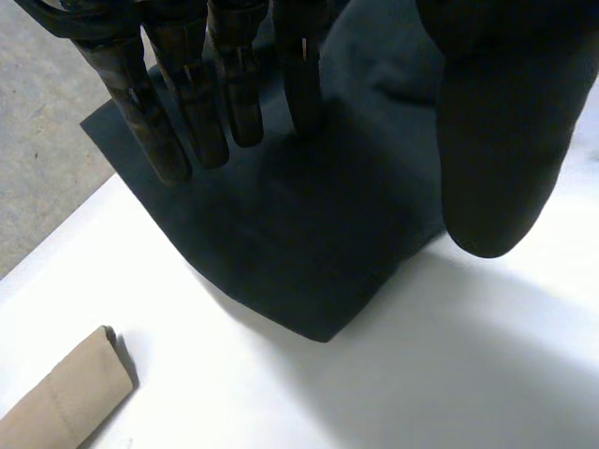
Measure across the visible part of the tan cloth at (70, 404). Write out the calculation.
Actual size: about 3.7 cm
Edges: (45, 378), (94, 429)
Size in the image = sqrt((94 - 45)^2 + (429 - 378)^2) = 71 px
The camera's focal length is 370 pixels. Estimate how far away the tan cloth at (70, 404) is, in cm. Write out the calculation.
Distance from the camera = focal length * actual size / size in the image = 370 * 3.7 / 71 = 19.3 cm
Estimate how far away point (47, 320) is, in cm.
34.7
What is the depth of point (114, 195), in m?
0.534
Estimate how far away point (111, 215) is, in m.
0.471
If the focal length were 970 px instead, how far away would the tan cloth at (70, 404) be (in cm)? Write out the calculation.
Distance from the camera = focal length * actual size / size in the image = 970 * 3.7 / 71 = 50.5 cm
